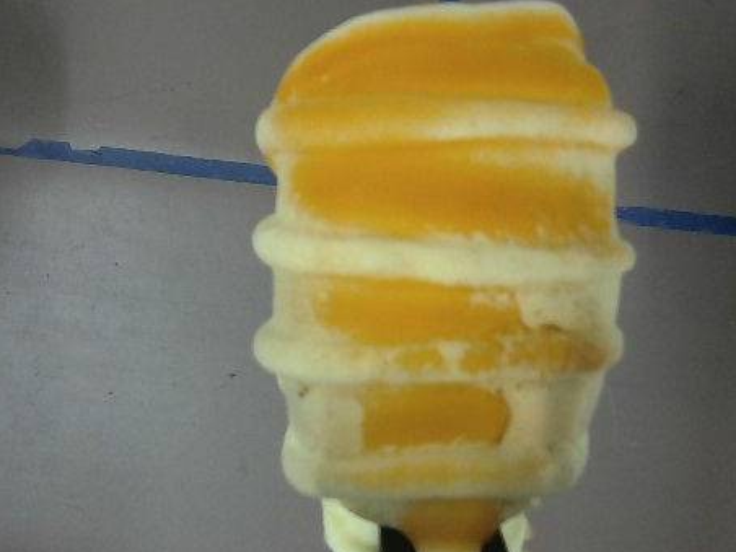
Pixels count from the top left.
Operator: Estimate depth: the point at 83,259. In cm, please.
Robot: 40.7 centimeters
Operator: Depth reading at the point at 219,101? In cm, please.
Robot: 39.5 centimeters
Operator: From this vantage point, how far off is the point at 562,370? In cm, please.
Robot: 14.1 centimeters
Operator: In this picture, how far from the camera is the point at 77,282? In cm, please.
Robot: 40.8 centimeters
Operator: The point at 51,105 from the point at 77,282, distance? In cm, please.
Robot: 9.4 centimeters
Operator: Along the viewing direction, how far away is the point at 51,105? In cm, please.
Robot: 39.7 centimeters
